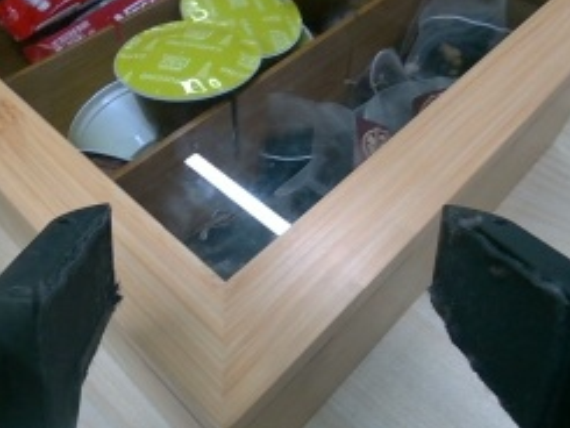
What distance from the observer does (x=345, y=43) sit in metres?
0.211

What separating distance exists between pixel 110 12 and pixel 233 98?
0.085 m

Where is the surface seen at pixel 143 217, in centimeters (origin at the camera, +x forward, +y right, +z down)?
(12.7, -3.7, 0.1)

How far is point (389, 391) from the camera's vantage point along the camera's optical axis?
19.2 centimetres

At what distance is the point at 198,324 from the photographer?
0.111 m

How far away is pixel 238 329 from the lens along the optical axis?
11.1 centimetres

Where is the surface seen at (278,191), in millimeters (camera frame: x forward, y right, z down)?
(187, -3, -8)

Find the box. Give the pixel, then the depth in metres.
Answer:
(296,296), 0.117 metres

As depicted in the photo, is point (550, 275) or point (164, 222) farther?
point (164, 222)

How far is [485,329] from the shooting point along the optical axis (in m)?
0.085

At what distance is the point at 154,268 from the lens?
11.8 centimetres

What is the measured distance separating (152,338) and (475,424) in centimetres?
13.2

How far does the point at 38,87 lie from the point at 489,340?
17.8 cm

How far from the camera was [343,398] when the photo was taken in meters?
0.189

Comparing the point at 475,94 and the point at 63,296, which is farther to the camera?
the point at 475,94

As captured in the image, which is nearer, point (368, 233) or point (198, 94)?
point (368, 233)

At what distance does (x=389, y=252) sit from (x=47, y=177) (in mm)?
93

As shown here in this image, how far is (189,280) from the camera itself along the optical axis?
0.384ft
